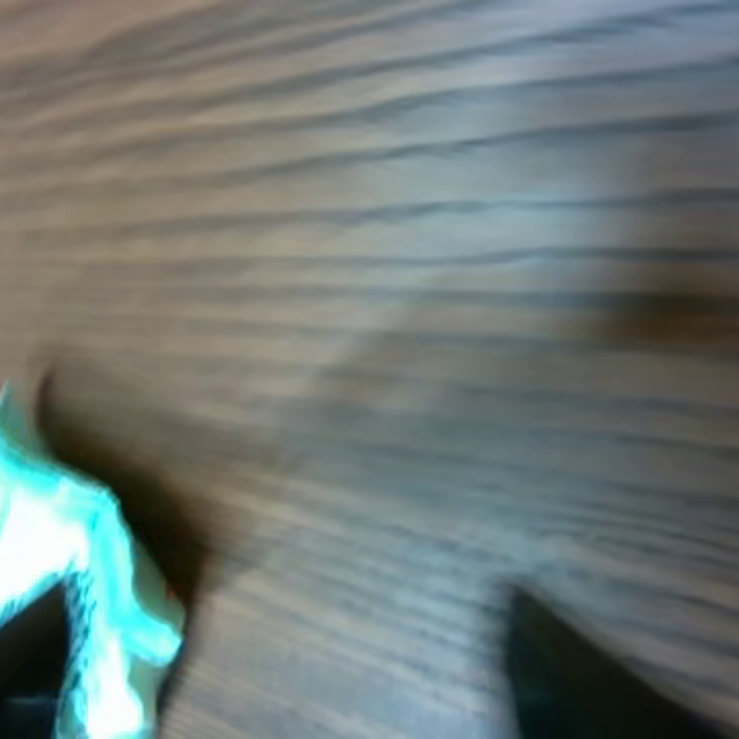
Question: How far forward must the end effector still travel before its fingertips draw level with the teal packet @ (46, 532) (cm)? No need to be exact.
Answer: 6 cm

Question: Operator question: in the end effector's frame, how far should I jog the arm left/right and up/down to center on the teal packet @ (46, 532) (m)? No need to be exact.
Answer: 0.06 m to the left, 0.04 m down

